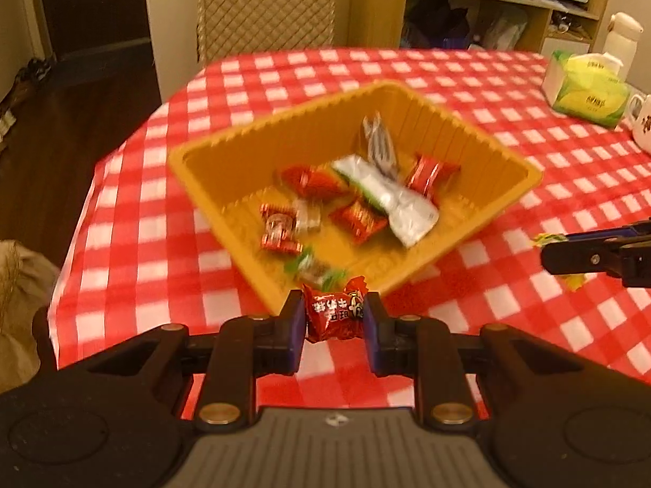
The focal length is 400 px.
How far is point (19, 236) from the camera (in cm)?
120.7
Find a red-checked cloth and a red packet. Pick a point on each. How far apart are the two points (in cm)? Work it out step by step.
Red-checked cloth: at (147, 264), depth ~ 31.4 cm
Red packet: at (357, 218), depth ~ 34.3 cm
Offset in the image plane ~ 18.5 cm
Depth offset = 34.3 - 31.4 = 2.9 cm
Straight-line distance = sqrt(offset in the image plane**2 + depth offset**2) = sqrt(18.5**2 + 2.9**2) = 18.7 cm
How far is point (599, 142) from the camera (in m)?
0.533
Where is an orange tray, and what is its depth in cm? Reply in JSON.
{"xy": [227, 172], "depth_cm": 35.9}
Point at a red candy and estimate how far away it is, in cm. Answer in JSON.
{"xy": [428, 172], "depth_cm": 37.7}
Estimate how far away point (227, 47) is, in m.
1.122
